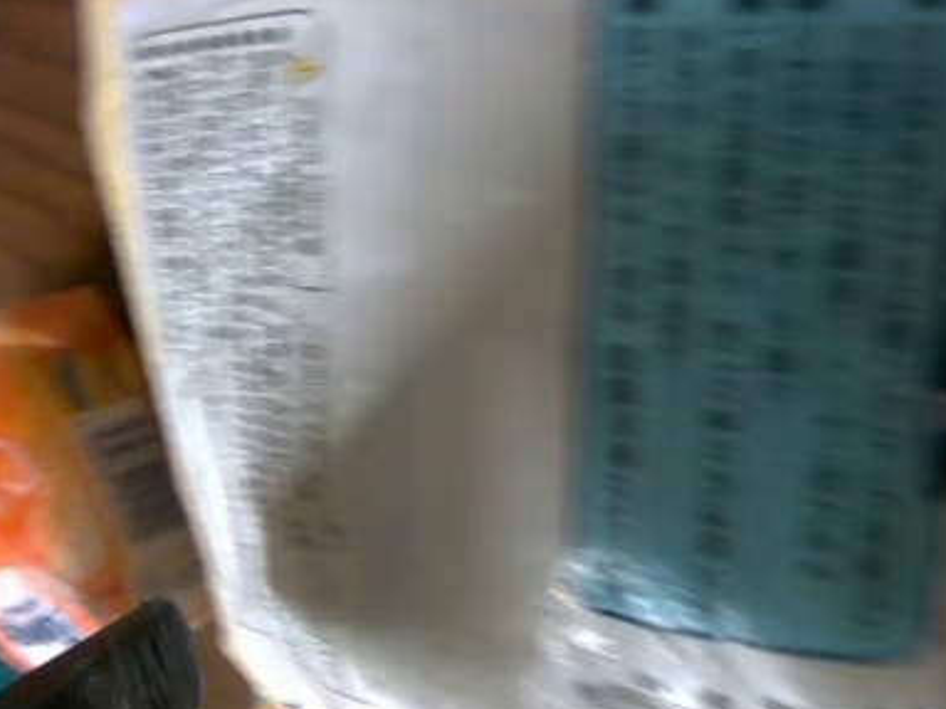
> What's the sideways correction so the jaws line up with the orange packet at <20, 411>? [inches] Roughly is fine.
4 inches to the left.
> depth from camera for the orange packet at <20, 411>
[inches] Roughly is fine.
6 inches.
